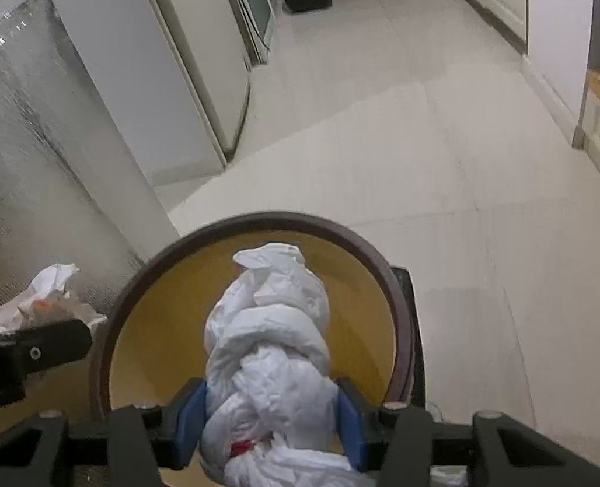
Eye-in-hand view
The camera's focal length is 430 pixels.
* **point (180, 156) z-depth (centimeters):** 128
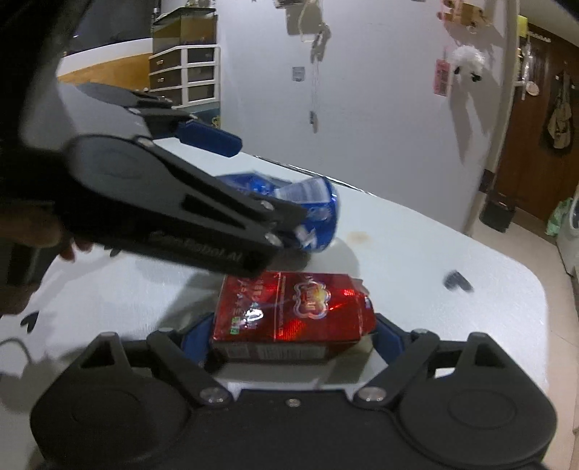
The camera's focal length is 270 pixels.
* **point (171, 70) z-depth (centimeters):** 89
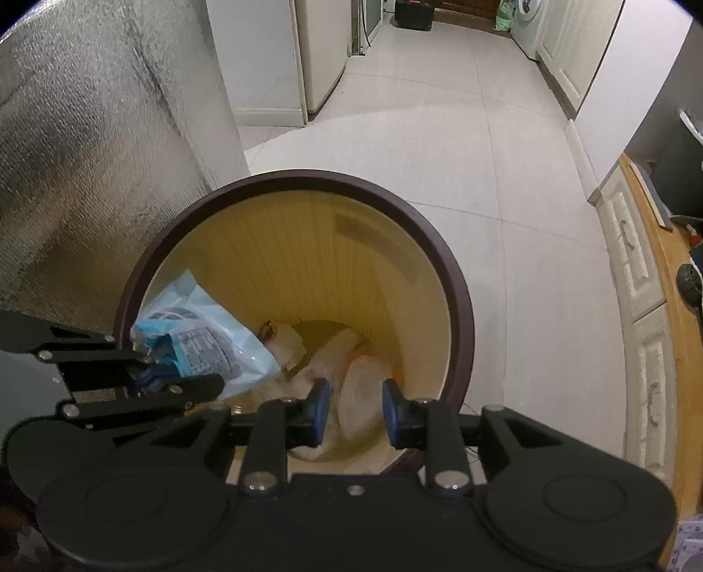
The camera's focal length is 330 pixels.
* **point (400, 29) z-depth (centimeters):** 156
